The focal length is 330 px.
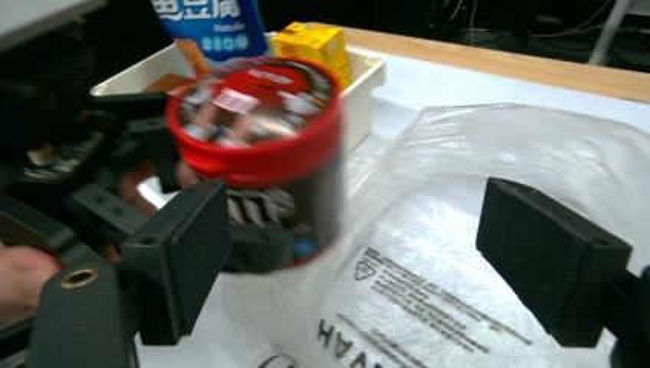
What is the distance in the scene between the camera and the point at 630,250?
6.3 cm

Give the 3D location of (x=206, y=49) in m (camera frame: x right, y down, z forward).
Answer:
(-0.134, -0.152, 0.375)

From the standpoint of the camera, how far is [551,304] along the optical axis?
7.3 centimetres

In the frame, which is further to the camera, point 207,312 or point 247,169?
point 207,312

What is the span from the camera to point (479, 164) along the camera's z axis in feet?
0.96

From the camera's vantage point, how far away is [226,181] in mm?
115

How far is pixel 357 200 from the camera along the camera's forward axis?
0.842 ft

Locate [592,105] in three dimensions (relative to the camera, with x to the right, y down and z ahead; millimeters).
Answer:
(280, -82, 345)

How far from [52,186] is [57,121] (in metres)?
0.03

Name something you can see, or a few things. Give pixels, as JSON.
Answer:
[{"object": "clear plastic bag", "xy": [431, 229]}]

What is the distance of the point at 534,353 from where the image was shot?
0.665ft

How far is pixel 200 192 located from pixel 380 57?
0.936ft

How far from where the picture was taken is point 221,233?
0.09 meters

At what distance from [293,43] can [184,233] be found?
28.9 centimetres

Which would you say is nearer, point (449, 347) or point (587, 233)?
point (587, 233)

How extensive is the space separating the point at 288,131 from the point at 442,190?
22.0cm

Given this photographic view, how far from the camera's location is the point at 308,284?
0.24 m

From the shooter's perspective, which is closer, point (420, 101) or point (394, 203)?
point (394, 203)
